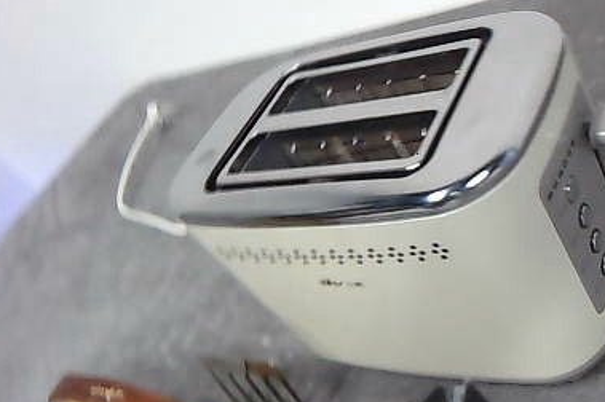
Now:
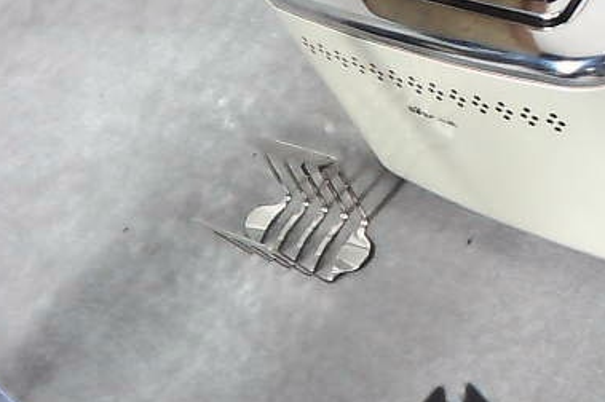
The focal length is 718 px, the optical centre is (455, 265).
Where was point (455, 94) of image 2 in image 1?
[353, 253]
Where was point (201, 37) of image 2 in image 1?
[141, 296]
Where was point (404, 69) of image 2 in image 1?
[306, 244]
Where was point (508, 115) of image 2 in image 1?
[400, 258]
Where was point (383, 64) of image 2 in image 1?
[288, 246]
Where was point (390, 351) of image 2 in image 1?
out of view
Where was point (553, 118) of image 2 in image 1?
[436, 248]
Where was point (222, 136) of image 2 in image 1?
[167, 375]
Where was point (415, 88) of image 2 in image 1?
[319, 260]
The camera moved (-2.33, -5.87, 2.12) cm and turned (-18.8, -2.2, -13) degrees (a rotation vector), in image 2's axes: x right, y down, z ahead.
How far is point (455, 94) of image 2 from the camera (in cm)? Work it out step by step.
Match in image 1: (353, 253)
Lens distortion: small
Corrected for the turn = (353, 253) rotated by (18.8, 2.2, 13) degrees = (409, -12)
Parallax in y = -12 − 94 = -106 px
Pixels from centre = -12 − 265 = -277 px
Depth = (focal length × move down − pixels from centre × move ahead) / parallax = (718 × (-5.87) − (-277) × 2.12) / (-106) = (-4214.66 − (-587.24)) / (-106) = -3627.42 / (-106) = 34.2 cm
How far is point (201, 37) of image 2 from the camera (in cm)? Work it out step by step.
Match in image 1: (141, 296)
Lens distortion: small
Corrected for the turn = (141, 296) rotated by (18.8, 2.2, 13) degrees = (185, -15)
Parallax in y = -15 − 37 = -52 px
Pixels from centre = -15 − 265 = -280 px
Depth = (focal length × move down − pixels from centre × move ahead) / parallax = (718 × (-5.87) − (-280) × 2.12) / (-52) = (-4214.66 − (-593.6)) / (-52) = -3621.06 / (-52) = 69.6 cm
